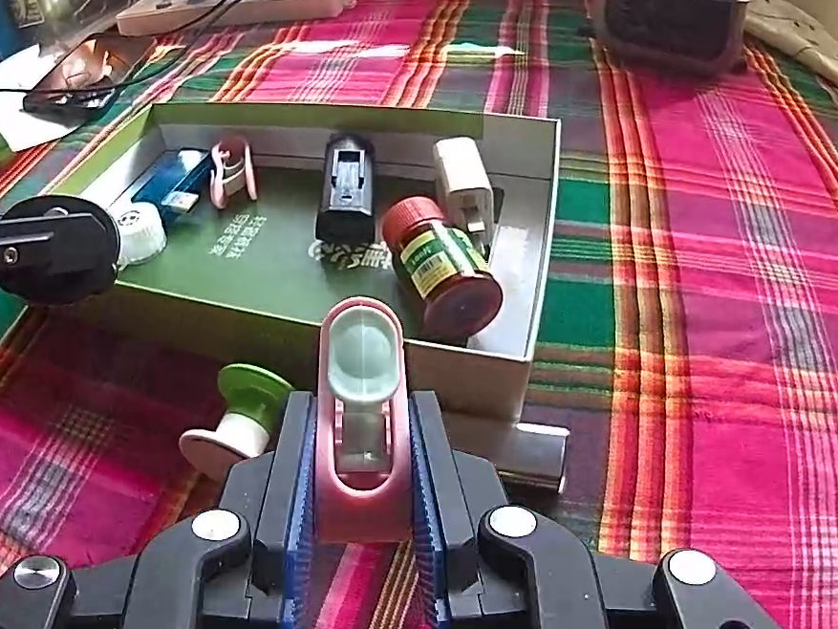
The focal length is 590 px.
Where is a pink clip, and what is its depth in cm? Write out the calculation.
Pixel: (360, 382)
Endpoints: (316, 420), (408, 420)
Apparent size = 408 - 316 = 92 px
Actual size ~ 1.8 cm
Depth = focal length * actual size / apparent size = 590 * 1.8 / 92 = 11.5 cm
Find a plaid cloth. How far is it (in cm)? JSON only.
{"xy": [769, 370], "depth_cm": 18.5}
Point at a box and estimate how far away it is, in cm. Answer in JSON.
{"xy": [244, 283], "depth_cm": 25.8}
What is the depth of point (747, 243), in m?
0.24
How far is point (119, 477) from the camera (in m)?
0.19
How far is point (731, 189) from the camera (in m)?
0.27
